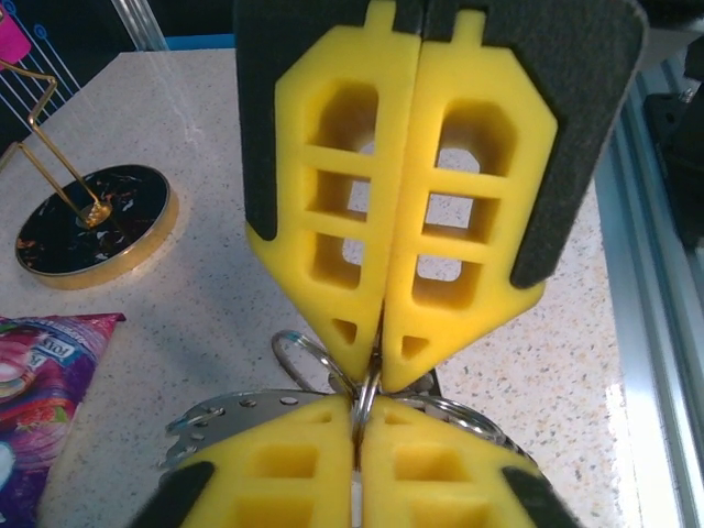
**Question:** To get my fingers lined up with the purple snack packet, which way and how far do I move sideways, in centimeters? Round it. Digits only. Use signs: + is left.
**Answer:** 23

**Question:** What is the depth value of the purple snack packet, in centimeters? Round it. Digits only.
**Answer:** 31

